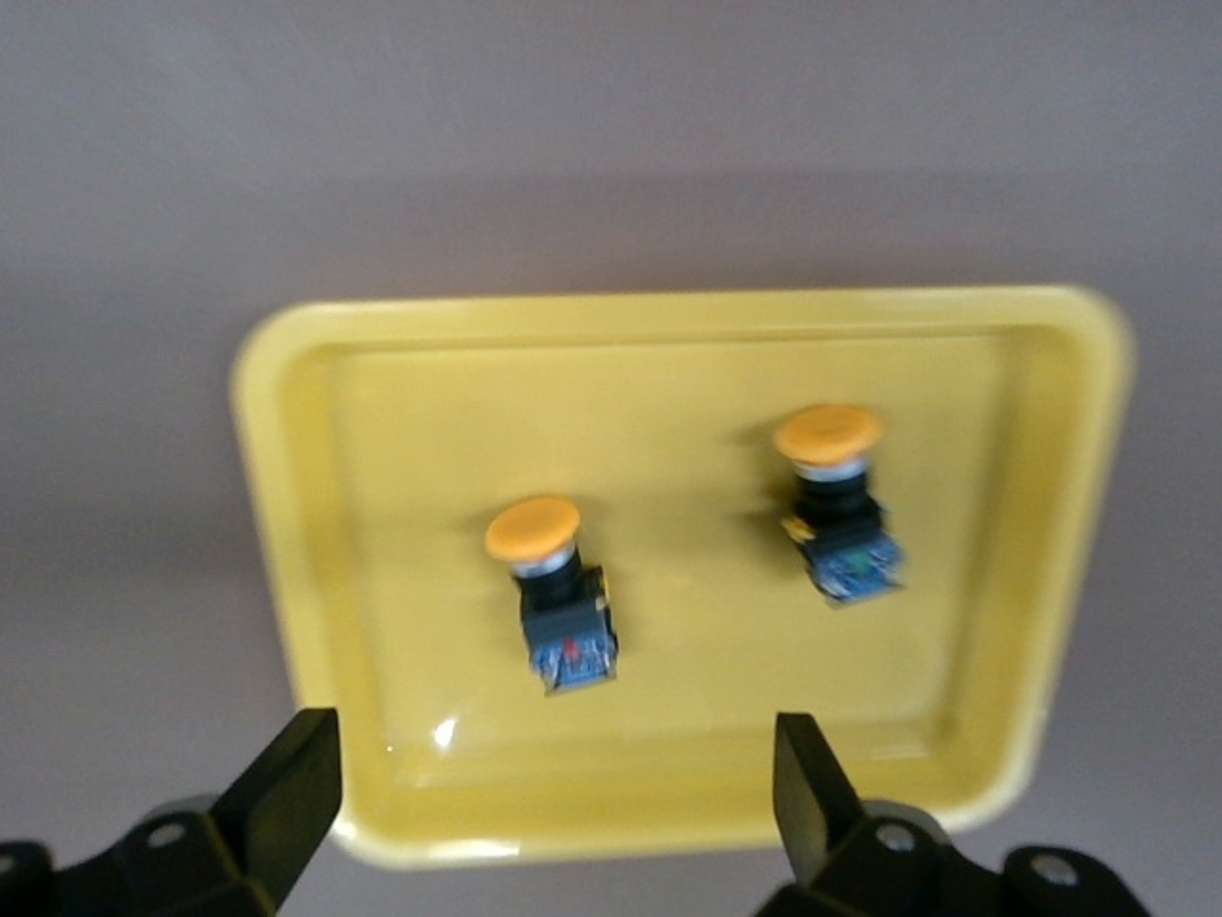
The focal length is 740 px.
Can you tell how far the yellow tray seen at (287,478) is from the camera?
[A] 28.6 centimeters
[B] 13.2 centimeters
[A]
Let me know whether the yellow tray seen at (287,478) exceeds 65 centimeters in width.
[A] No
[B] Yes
[A]
